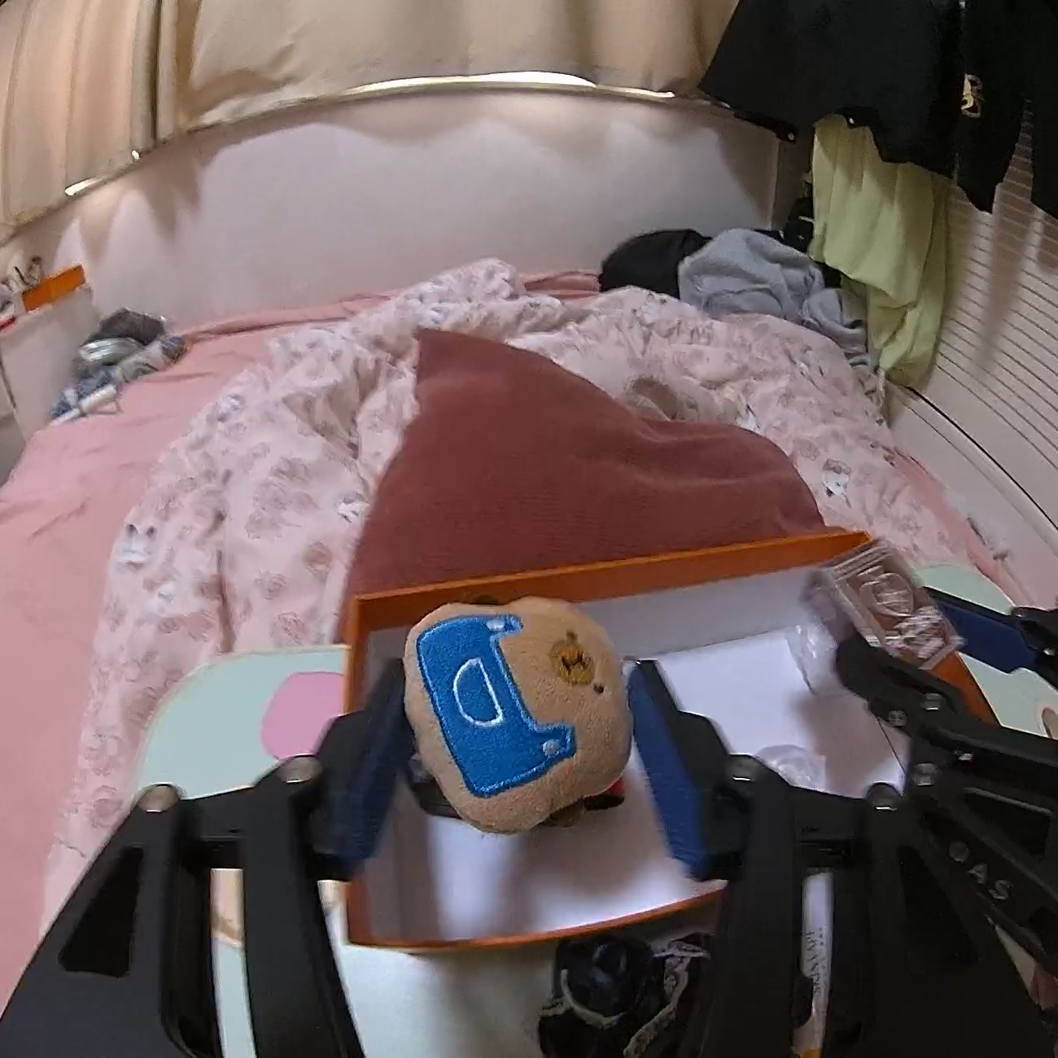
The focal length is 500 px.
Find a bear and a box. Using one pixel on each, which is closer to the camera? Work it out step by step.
Bear: at (521, 720), depth ≈ 9.4 cm
Box: at (603, 574), depth ≈ 19.5 cm
Compare the depths: 9.4 < 19.5
Closer: bear
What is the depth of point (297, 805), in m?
0.064
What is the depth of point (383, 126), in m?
0.777
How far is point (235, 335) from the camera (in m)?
0.999
